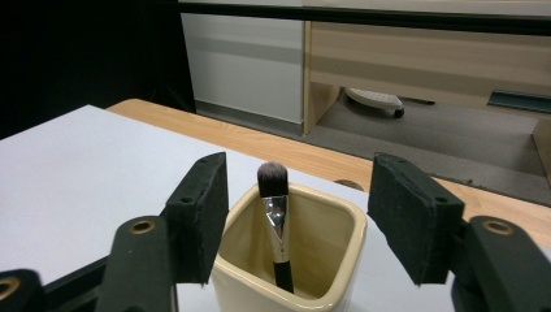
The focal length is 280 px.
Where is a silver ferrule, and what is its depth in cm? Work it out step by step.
Pixel: (276, 222)
Edge pixels: (274, 196), (279, 262)
Apparent size = √((279 - 274)² + (262 - 196)²) = 66 px
True size ≈ 4.6 cm
Depth = focal length · true size / apparent size = 280 · 4.6 / 66 = 19.5 cm
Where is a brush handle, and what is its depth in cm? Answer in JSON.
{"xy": [282, 268], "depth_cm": 19.3}
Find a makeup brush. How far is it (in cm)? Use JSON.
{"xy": [272, 172], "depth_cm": 19.2}
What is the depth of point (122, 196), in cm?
35.3
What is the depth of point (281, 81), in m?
1.52
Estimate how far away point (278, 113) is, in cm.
164.8
